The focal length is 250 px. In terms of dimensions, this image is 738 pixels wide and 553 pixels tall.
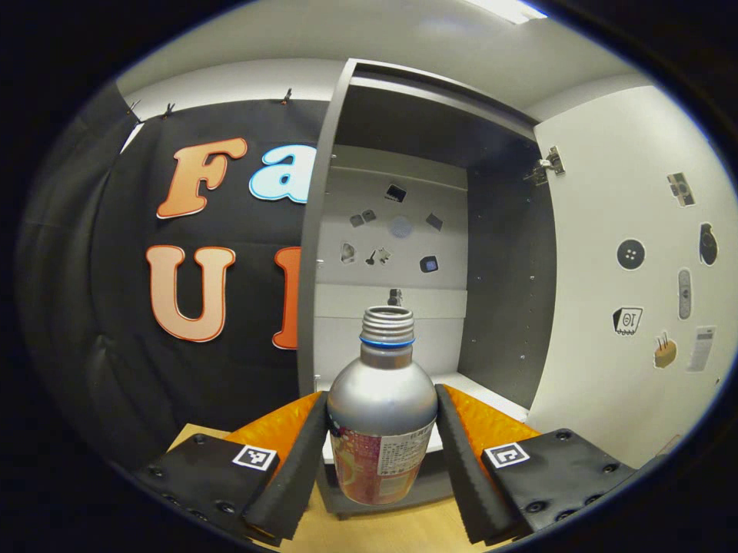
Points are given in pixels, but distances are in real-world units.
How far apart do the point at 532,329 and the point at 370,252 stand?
383mm

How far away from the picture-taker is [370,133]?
0.442 metres

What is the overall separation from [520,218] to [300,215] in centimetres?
56.3

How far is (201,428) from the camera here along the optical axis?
1.794 ft

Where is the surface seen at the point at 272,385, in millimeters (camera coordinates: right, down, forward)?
(-295, 369, 634)

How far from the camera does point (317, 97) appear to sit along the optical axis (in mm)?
689

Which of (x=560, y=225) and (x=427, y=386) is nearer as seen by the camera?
(x=427, y=386)

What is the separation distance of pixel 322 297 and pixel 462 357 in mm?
387

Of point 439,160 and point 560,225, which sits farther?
point 439,160

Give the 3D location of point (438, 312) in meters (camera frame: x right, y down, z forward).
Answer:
(0.169, 0.099, 0.573)

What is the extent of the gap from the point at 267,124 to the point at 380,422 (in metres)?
0.945

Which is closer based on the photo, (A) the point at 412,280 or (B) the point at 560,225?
(B) the point at 560,225

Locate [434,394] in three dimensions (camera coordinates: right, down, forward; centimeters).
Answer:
(3.6, 7.4, 11.8)

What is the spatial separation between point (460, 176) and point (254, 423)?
0.715 meters

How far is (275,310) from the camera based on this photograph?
0.643 meters

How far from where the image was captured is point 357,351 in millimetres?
536

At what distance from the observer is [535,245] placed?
14.44 inches

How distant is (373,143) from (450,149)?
0.180 meters

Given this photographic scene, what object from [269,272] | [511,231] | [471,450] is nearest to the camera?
[471,450]

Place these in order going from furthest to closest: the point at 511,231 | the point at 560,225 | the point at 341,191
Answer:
the point at 341,191
the point at 511,231
the point at 560,225

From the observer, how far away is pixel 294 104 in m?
0.670

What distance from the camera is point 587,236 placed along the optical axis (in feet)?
0.773

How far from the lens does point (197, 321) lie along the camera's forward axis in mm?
582
